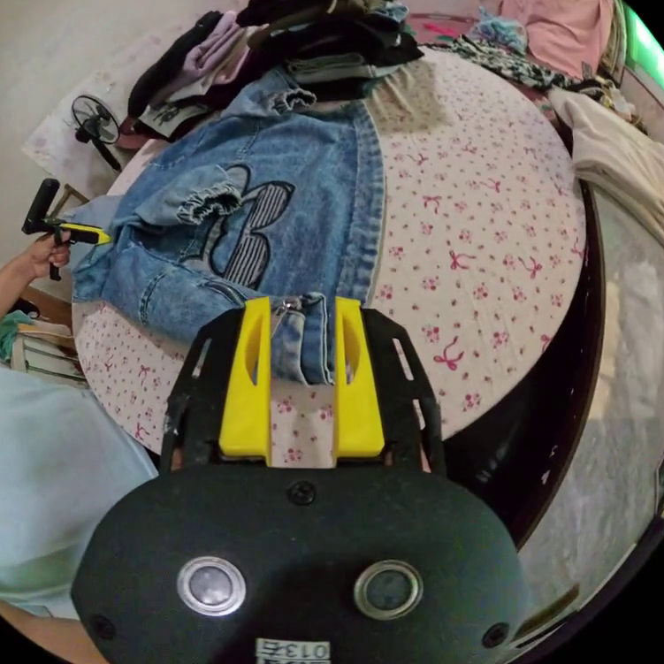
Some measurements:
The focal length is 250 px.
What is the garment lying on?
It is lying on a round surface with a pale cover patterned with pink flowers and bows.
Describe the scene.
A black gripper with yellow jaws is at the edge of a blue denim garment spread on a round, flower-patterned surface. On the left, a hand holds another black and yellow tool at the garment's other side. Piles of folded clothes and a small fan are in the background.
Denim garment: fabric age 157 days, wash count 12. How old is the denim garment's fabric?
The denim garment's fabric is 157 days old.
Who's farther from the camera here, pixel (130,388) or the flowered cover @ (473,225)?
pixel (130,388)
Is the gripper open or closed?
The near gripper's yellow jaws are apart, with part of the denim between them.
